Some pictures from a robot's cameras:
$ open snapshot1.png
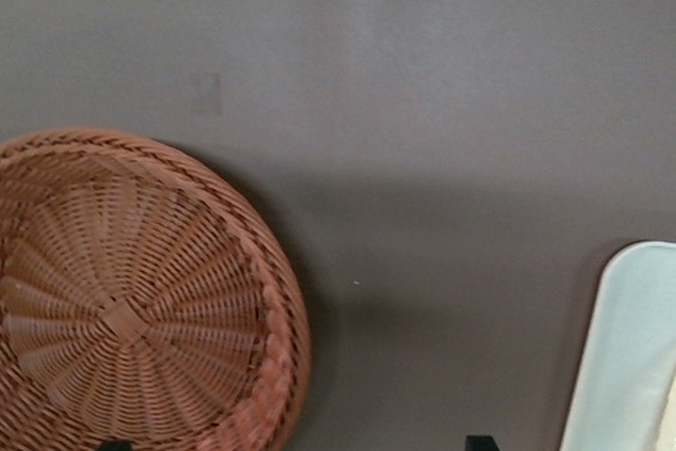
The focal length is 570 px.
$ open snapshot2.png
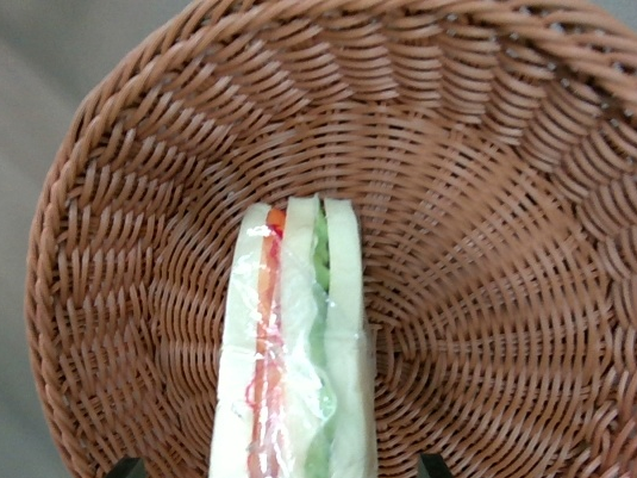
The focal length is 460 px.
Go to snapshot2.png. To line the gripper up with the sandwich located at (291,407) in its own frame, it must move 18mm up.
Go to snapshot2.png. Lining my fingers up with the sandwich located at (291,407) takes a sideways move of 5mm right.
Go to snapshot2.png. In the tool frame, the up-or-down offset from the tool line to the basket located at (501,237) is 69mm up.
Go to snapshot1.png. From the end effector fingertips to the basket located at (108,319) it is 325mm.
